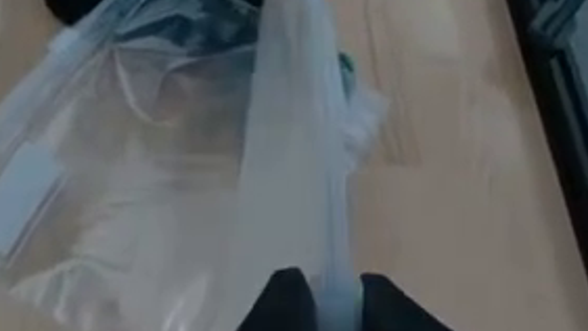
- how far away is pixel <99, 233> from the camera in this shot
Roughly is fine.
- 30 cm
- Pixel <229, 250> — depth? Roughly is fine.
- 31 cm
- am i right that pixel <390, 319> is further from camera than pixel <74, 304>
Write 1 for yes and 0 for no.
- 0
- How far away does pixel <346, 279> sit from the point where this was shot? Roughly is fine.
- 10 cm
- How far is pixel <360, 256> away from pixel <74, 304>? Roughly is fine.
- 13 cm
